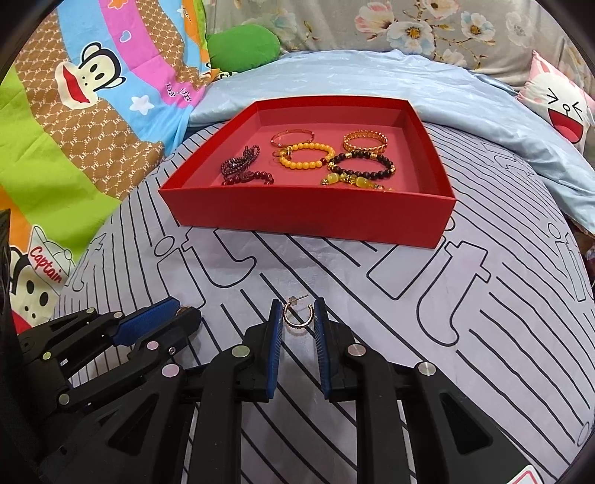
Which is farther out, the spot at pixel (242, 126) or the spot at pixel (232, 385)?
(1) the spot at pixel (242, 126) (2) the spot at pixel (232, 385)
1
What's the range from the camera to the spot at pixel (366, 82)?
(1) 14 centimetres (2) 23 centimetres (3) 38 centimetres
3
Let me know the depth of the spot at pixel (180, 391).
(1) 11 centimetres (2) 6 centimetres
2
